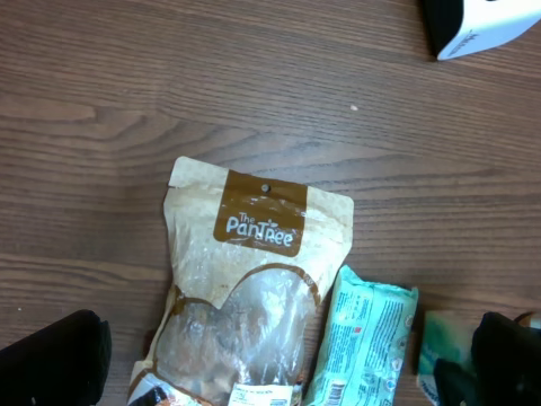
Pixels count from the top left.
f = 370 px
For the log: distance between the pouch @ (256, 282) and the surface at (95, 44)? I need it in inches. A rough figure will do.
Roughly 9 in.
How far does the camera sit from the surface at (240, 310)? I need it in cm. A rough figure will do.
That's 28 cm.
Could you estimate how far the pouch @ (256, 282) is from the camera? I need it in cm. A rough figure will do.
28 cm from the camera.
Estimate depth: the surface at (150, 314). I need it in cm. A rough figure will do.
That's 30 cm.
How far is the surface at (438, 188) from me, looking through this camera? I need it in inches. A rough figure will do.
The camera is 13 in from the surface at (438, 188).
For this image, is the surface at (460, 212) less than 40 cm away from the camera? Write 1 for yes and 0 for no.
1
